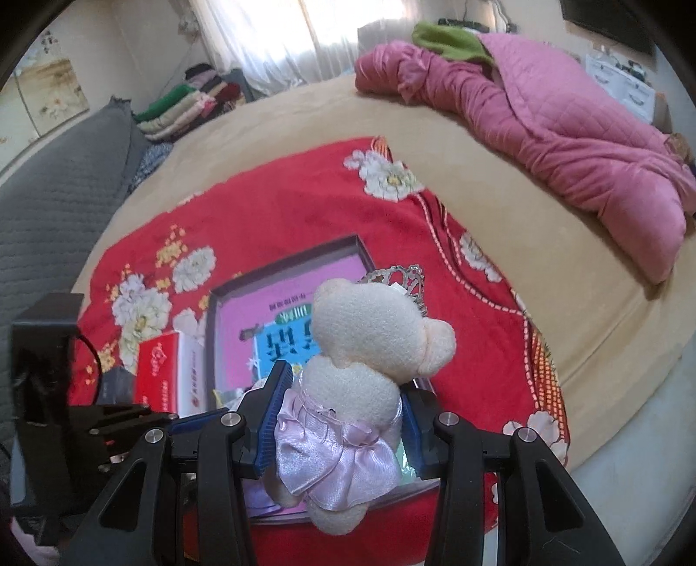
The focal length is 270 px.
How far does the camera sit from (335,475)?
0.074 m

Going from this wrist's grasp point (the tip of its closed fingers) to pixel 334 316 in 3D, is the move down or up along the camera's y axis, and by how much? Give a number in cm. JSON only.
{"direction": "up", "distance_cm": 3.0}

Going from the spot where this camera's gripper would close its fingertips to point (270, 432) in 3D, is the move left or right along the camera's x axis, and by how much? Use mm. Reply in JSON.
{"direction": "left", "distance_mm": 25}

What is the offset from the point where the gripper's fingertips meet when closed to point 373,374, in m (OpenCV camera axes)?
(0.009, -0.011, -0.041)

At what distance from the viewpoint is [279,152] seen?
658mm

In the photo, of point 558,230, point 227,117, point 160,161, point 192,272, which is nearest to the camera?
point 558,230

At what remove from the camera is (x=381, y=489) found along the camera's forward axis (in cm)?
7.5

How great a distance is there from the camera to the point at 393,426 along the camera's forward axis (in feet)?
0.284

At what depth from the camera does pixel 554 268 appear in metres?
0.284

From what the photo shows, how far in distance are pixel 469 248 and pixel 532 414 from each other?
216 millimetres

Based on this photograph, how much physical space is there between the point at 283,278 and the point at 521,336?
12.09 inches

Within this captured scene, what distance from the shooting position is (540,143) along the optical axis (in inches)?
13.18

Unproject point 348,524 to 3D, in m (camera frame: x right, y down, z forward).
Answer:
(0.002, 0.085, 0.074)

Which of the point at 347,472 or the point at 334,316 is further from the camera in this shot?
the point at 334,316

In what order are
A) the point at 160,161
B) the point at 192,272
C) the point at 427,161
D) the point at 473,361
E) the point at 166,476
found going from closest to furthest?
the point at 166,476
the point at 473,361
the point at 192,272
the point at 427,161
the point at 160,161

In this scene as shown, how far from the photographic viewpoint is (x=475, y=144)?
504 mm

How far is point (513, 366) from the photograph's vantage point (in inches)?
9.09

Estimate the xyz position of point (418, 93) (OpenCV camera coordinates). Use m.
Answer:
(0.243, -0.658, 0.658)

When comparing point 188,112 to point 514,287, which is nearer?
point 514,287

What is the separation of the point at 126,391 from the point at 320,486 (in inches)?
15.03

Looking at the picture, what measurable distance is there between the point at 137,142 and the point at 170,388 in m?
1.803

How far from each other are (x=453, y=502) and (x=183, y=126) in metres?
2.068

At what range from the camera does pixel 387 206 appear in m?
0.383

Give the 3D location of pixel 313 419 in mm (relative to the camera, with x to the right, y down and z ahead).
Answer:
(-10, 41, 83)

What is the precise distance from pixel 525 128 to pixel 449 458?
1.936ft

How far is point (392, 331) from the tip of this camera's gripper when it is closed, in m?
0.050

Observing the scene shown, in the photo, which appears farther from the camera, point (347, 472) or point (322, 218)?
point (322, 218)
